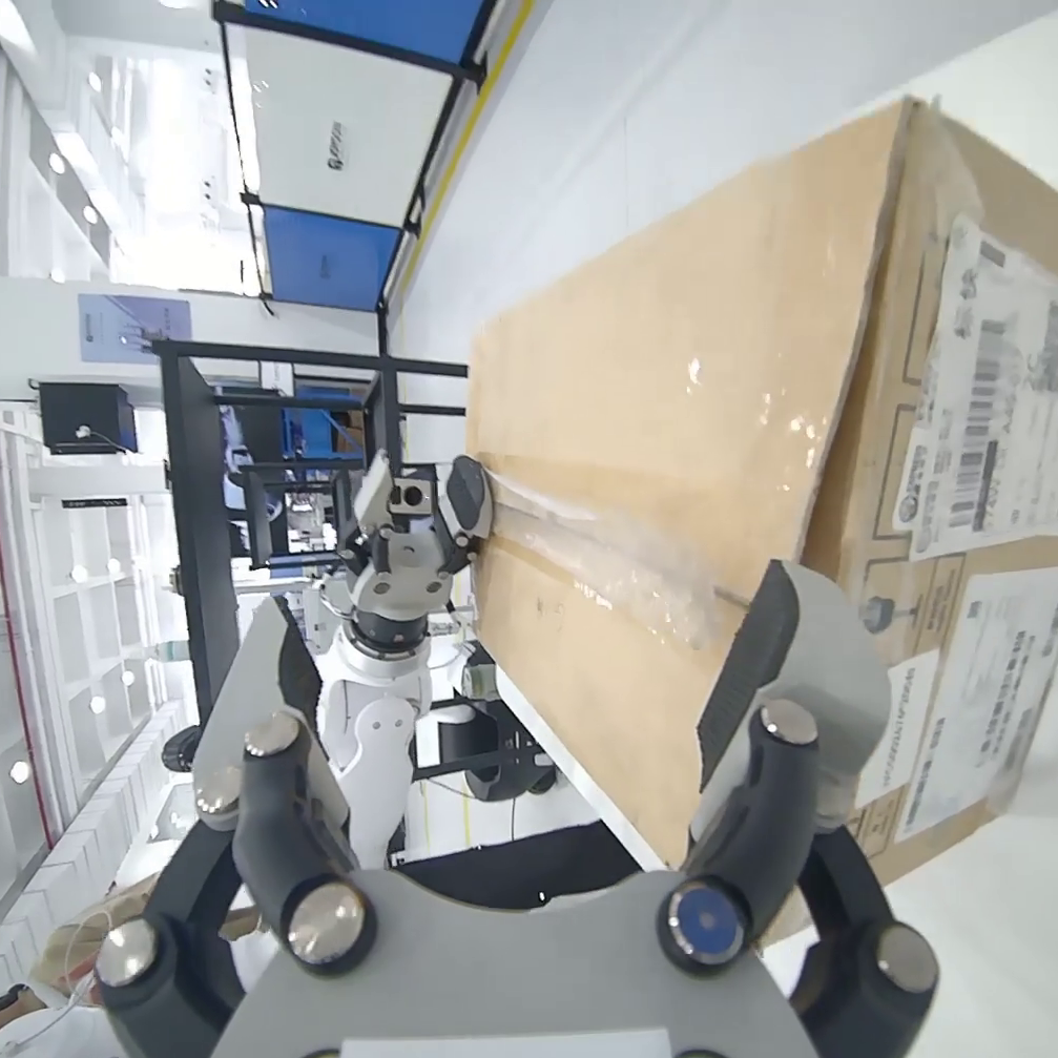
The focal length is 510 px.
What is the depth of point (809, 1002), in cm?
6.2
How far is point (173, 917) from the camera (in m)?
0.063
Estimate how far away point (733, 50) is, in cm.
92.6
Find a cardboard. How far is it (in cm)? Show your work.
Location: (721, 382)
Opposite edges: (649, 227), (951, 650)
Span in pixels = sqrt((951 - 649)^2 + (650 - 227)^2) = 520 px
Real span ≈ 18.1 cm
Distance = focal length * real span / span in pixels = 510 * 18.1 / 520 = 17.8 cm
